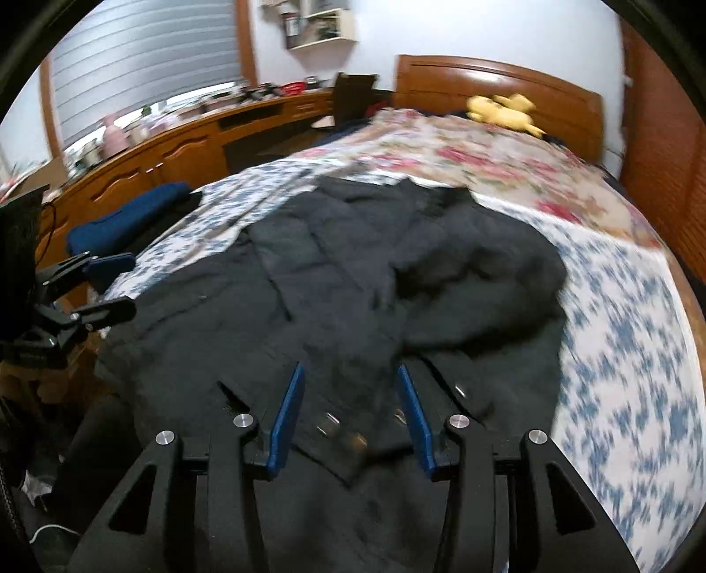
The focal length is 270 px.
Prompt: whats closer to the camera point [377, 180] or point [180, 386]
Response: Point [180, 386] is in front.

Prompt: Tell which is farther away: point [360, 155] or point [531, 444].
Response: Point [360, 155], I'd say.

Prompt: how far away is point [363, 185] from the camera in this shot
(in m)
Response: Estimated at 0.515 metres.

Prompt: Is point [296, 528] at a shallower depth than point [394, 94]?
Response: yes

